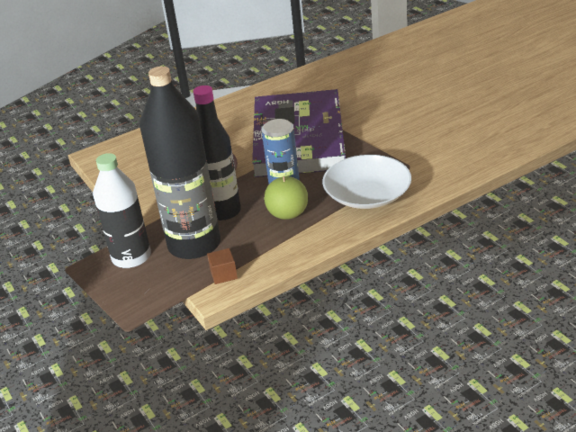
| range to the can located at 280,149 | 1.5 meters |
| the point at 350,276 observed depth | 2.8 meters |
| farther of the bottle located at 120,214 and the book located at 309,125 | the book |
